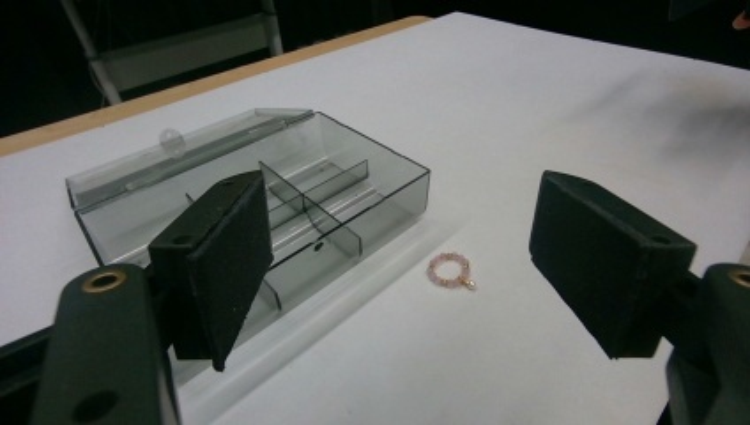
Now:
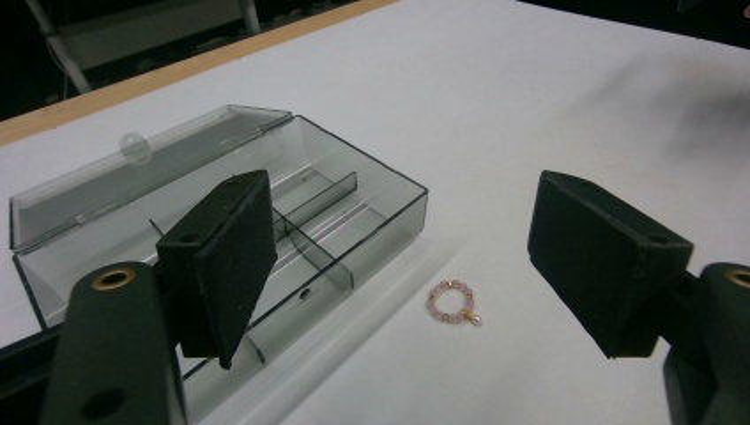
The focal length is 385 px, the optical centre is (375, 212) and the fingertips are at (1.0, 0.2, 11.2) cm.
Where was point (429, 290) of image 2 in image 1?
[430, 260]
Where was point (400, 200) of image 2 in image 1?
[405, 180]
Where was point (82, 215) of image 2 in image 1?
[131, 183]
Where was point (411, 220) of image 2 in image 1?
[414, 195]
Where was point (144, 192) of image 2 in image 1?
[182, 170]
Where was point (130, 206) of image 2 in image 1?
[171, 180]
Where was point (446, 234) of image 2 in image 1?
[449, 216]
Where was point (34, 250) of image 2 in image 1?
[91, 210]
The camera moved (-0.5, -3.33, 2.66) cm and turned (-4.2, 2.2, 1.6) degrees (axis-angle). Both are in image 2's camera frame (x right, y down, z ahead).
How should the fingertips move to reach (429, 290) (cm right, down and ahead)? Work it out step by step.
In image 1: (430, 260)
Lens distortion: small
Without the rotation = (430, 260) rotated by (4.2, -2.2, -1.6) degrees = (416, 230)
Disparity in y = 230 − 290 = -60 px
Pixels from centre = 230 − 212 = 18 px
Depth = (focal length × move down − pixels from centre × move ahead) / disparity = (385 × (-3.33) − 18 × 2.66) / (-60) = (-1282.05 − 47.88) / (-60) = -1329.93 / (-60) = 22.2 cm
Right of the camera = (x − centre x) × depth / focal length = (429 − 375) × 22.2 / 385 = 3.1 cm
Down from the camera = (y − centre y) × depth / focal length = (290 − 212) × 22.2 / 385 = 4.5 cm
Offset = (right, down, depth) − fingertips = (3.1, 4.5, 22.2) − (1.0, 0.2, 11.2) = (2.1, 4.3, 11.0) cm
Between the fingers? no
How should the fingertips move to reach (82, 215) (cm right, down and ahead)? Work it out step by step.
In image 1: (131, 183)
Lens distortion: small
Without the rotation = (131, 183) rotated by (4.2, -2.2, -1.6) degrees = (107, 161)
Disparity in y = 161 − 215 = -54 px
Pixels from centre = 161 − 212 = -51 px
Depth = (focal length × move down − pixels from centre × move ahead) / disparity = (385 × (-3.33) − (-51) × 2.66) / (-54) = (-1282.05 − (-135.66)) / (-54) = -1146.39 / (-54) = 21.2 cm
Right of the camera ≈ -16.3 cm
Down from the camera ≈ 0.1 cm
Offset = (right, down, depth) − fingertips = (-16.3, 0.1, 21.2) − (1.0, 0.2, 11.2) = (-17.3, -0.1, 10.0) cm
Between the fingers? no
